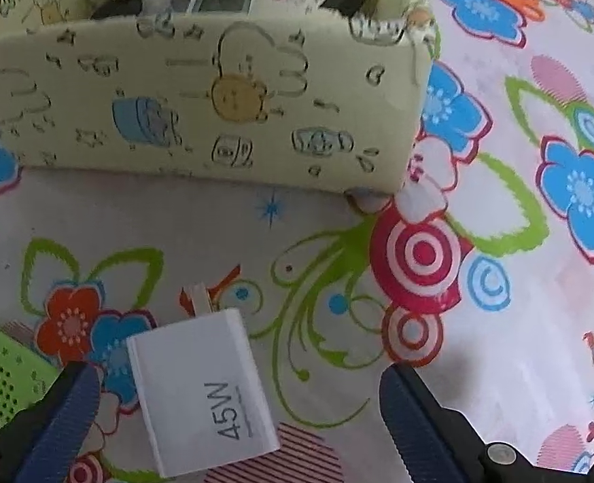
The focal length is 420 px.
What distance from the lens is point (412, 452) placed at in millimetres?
93

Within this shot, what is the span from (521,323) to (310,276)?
0.352 feet

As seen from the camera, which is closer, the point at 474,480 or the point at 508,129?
the point at 474,480

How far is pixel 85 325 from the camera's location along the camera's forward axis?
170 mm

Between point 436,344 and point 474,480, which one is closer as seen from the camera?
point 474,480

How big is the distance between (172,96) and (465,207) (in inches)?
5.91

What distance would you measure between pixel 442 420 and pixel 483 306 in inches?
4.40

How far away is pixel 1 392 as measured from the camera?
14.7cm

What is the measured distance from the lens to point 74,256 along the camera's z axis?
0.182 meters

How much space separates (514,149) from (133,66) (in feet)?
0.687

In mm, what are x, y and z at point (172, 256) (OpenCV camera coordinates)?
(-57, 7, 185)

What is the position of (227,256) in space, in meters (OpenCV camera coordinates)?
(-0.031, 0.007, 0.186)

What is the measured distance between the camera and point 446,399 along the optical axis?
16.6cm

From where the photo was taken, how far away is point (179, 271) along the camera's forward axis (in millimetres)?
182

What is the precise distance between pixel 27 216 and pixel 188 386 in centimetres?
13.3

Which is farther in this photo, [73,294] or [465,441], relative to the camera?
[73,294]

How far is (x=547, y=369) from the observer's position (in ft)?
0.566

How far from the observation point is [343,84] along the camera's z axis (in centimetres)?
12.7

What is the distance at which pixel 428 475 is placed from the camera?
3.24 inches

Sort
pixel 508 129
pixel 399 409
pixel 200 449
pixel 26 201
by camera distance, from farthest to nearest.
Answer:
pixel 508 129 → pixel 26 201 → pixel 200 449 → pixel 399 409

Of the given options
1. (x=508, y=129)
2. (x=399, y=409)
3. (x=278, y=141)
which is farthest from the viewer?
(x=508, y=129)

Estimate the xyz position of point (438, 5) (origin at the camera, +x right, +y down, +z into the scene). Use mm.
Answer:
(116, -182, 276)

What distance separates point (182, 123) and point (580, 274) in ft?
0.708
